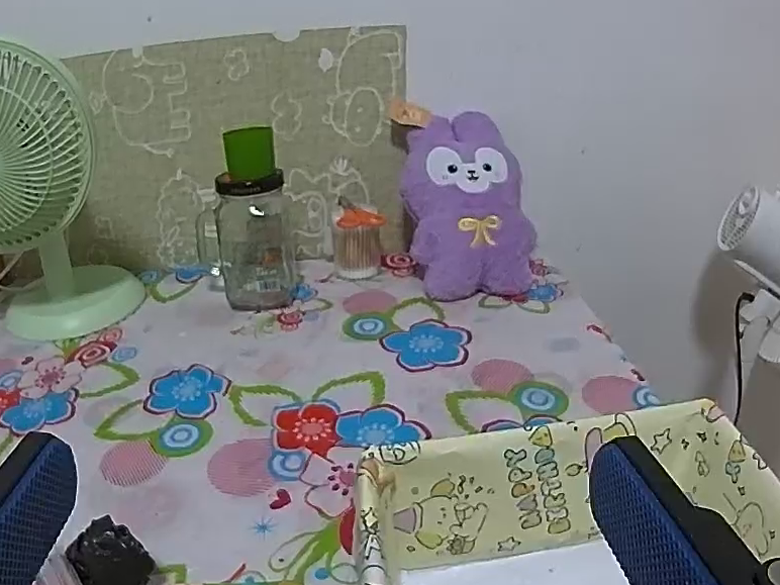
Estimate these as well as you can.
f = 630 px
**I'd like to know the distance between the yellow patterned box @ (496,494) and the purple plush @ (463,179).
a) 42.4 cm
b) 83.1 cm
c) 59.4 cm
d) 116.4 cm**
a) 42.4 cm

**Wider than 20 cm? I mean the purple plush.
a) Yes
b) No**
b) No

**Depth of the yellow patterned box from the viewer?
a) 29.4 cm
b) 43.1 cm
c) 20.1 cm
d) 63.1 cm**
a) 29.4 cm

